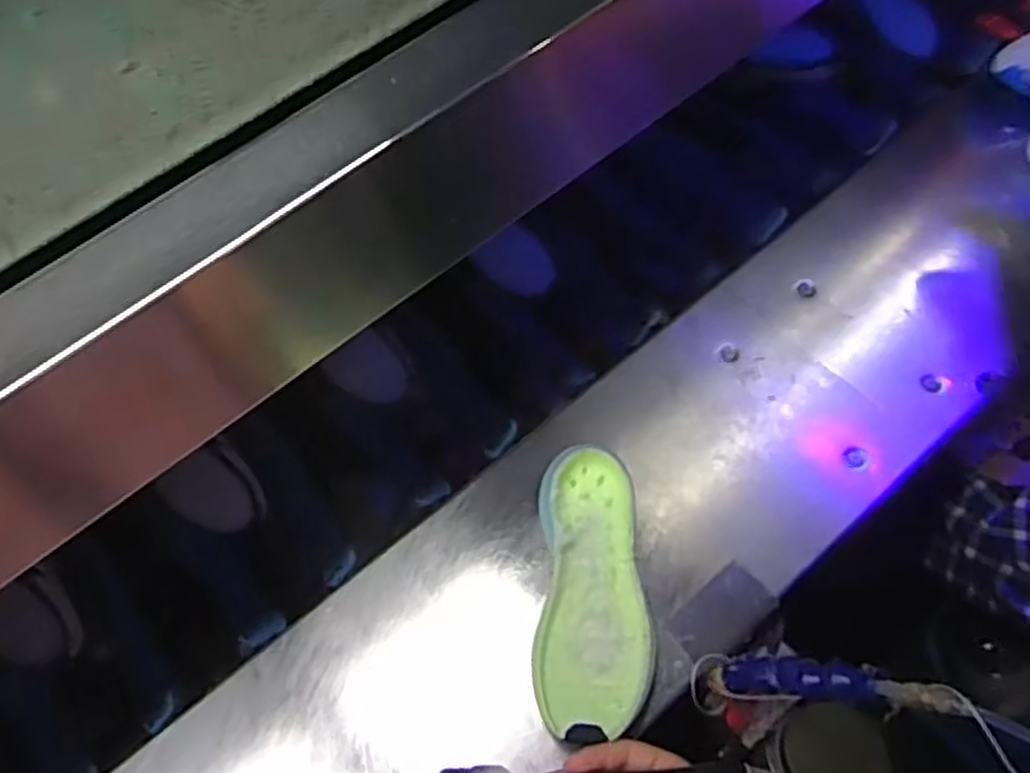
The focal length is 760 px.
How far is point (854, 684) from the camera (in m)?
0.496
